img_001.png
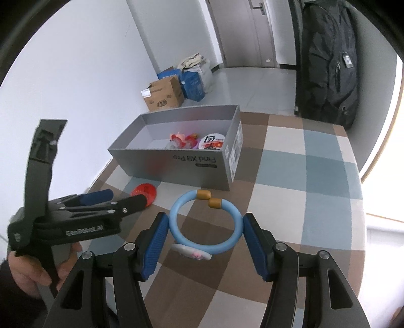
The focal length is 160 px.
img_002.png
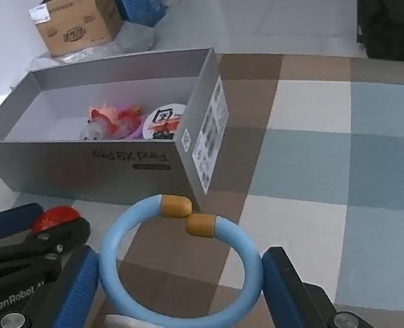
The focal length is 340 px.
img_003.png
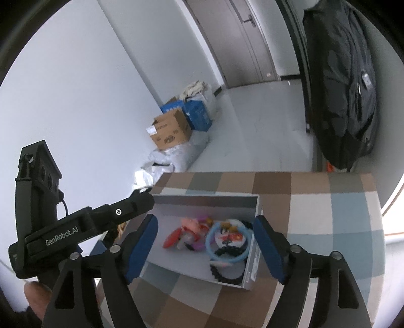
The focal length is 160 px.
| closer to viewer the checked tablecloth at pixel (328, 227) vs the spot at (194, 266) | the checked tablecloth at pixel (328, 227) |
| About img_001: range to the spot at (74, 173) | 72 cm |
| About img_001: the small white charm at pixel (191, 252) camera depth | 10 cm |
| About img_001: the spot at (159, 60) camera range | 109 cm |
